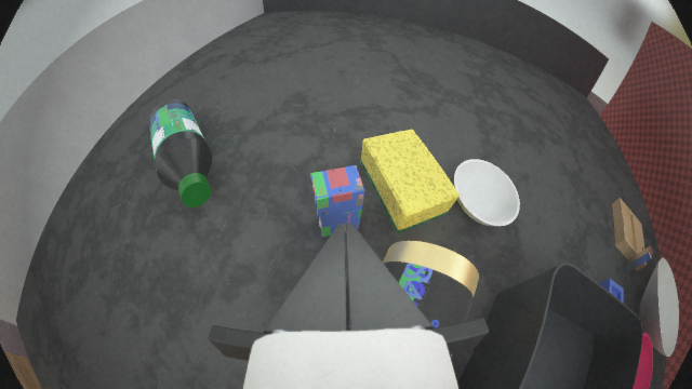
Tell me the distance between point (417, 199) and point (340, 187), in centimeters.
7

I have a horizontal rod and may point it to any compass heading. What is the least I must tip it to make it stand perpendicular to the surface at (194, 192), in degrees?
0

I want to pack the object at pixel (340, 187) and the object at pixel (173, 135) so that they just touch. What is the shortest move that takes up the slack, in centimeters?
10

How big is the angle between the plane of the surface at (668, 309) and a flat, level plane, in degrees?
51

